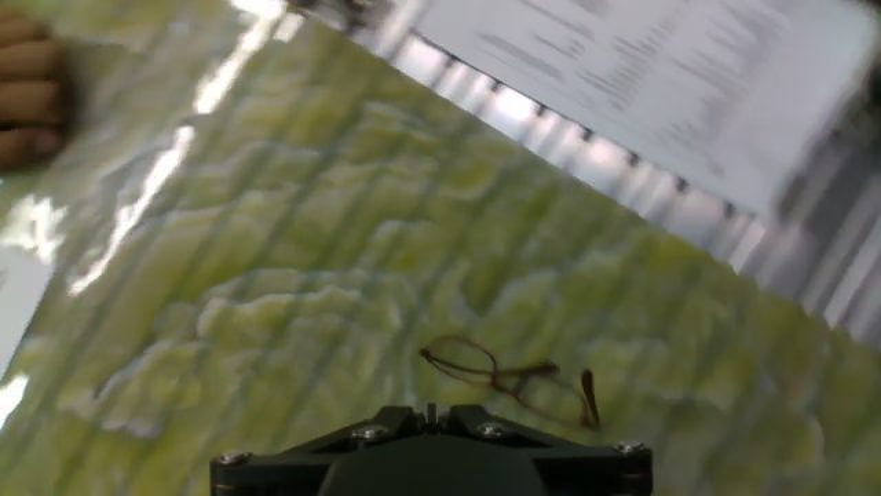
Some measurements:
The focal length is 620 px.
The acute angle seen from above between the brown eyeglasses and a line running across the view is 14 deg.
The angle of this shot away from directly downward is 4 deg.
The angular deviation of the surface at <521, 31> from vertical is 88 deg.
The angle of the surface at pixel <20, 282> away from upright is 89 deg.
